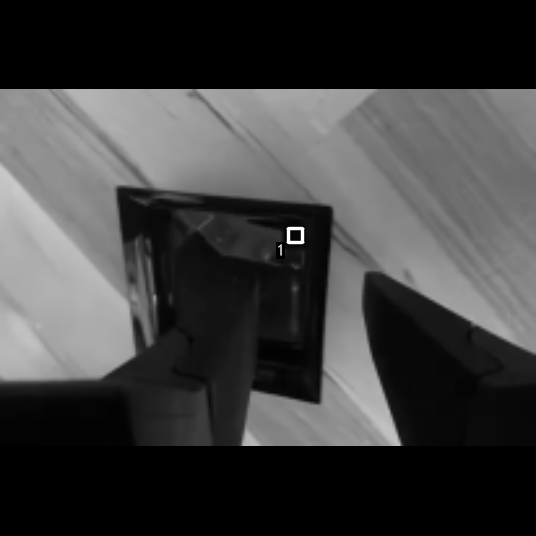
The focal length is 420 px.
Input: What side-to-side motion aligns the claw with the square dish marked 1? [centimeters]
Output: left: 0.5 cm
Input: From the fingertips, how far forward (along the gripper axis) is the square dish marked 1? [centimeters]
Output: 2.1 cm
